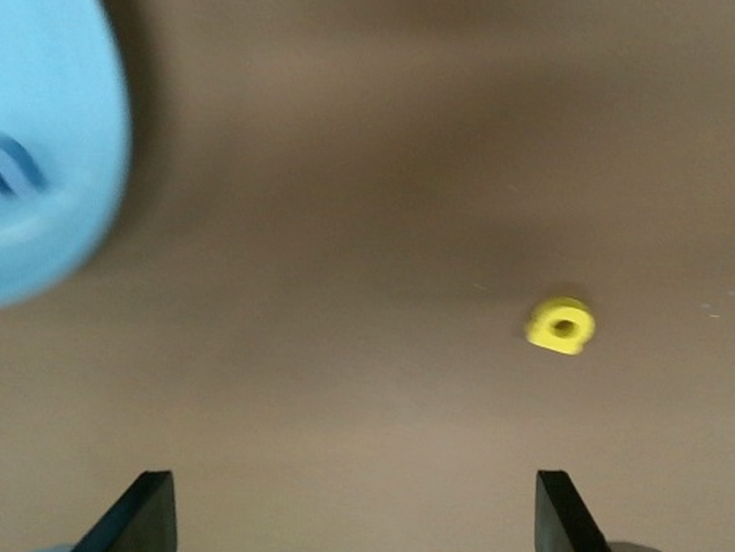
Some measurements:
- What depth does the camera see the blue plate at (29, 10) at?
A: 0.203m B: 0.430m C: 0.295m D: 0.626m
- A
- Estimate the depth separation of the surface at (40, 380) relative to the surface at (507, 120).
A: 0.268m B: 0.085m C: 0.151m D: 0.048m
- B
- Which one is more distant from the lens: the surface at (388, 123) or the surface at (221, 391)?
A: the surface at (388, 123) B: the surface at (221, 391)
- B
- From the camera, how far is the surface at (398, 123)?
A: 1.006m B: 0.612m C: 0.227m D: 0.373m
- C
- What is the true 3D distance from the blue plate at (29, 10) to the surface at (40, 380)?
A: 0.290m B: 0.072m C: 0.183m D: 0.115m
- C
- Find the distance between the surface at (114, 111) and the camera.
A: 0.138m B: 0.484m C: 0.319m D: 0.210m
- D
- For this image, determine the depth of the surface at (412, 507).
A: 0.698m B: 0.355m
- B
